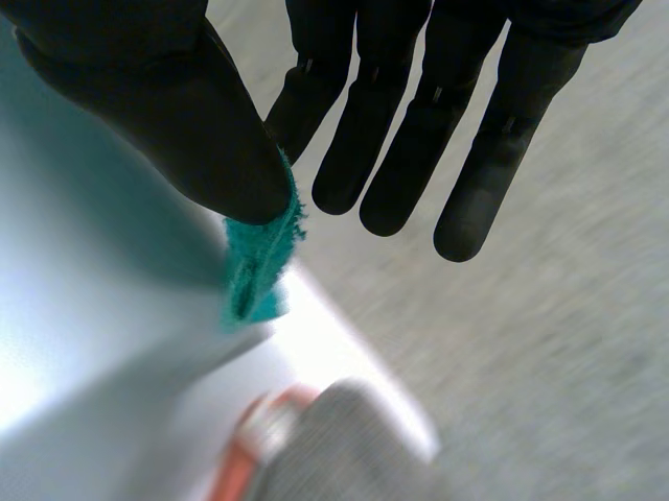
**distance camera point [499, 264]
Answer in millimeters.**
547 mm.

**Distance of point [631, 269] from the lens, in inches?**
20.0 in.

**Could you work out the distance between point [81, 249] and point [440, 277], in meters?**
0.430 m.

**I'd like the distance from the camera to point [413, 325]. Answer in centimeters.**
59.4 cm.

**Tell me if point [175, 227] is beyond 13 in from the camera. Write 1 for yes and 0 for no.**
1

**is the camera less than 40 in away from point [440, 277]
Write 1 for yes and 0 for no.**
1

